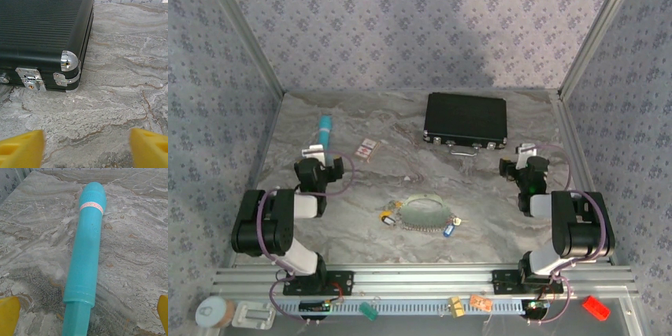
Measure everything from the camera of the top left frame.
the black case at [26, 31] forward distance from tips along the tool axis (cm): 10.6
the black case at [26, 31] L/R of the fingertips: left
